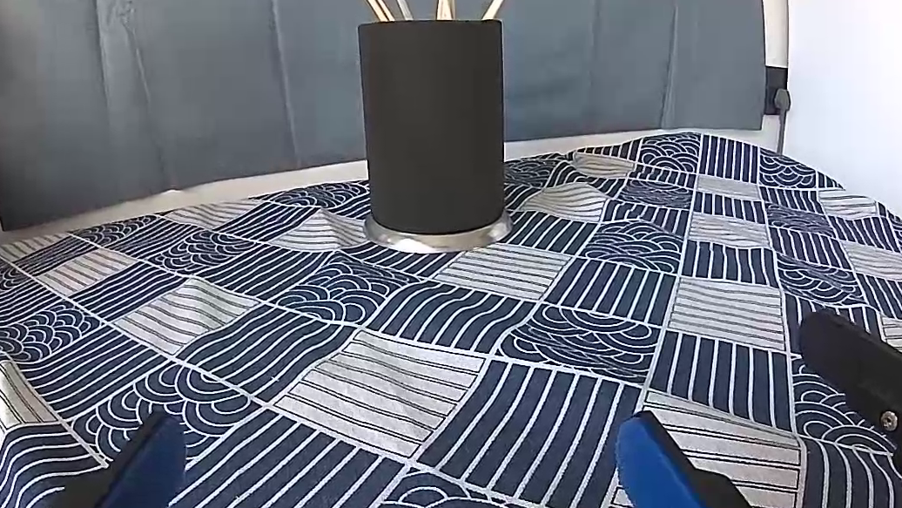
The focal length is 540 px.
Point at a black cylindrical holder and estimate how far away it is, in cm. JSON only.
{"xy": [431, 77], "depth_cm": 33.4}
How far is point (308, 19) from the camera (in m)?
0.540
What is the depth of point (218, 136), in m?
0.567
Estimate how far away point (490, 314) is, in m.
0.296
